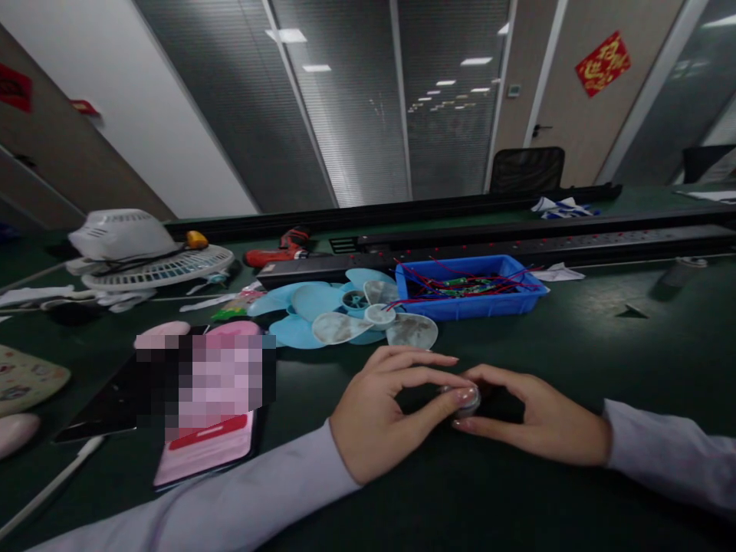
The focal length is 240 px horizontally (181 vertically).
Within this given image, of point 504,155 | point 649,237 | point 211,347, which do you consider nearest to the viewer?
point 211,347

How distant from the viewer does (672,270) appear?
319 mm

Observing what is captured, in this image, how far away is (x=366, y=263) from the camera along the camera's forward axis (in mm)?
442

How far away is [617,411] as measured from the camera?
15.7cm

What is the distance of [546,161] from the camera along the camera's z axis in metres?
1.36

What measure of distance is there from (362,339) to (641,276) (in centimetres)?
50.8

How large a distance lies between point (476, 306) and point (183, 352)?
0.35 metres

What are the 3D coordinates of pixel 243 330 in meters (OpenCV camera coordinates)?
(-0.169, 0.103, 0.375)

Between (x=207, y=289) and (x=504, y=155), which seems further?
(x=504, y=155)

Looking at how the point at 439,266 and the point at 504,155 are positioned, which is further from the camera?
the point at 504,155

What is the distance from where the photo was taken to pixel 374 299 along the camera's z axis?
0.36 meters

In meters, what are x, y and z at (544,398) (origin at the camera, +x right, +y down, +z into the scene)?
(0.141, 0.132, 0.168)

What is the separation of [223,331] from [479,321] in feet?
1.19

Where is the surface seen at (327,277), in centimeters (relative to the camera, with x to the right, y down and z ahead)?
(-6.7, 0.3, 44.5)

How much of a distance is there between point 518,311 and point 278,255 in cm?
46.5

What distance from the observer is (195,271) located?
0.53m

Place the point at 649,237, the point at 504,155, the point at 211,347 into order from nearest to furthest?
the point at 211,347 → the point at 649,237 → the point at 504,155

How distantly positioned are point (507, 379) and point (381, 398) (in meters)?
0.12

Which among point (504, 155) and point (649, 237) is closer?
point (649, 237)

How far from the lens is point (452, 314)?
32.3 centimetres

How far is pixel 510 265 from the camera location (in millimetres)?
368

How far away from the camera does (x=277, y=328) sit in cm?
34.7

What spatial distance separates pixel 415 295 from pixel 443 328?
0.08 m
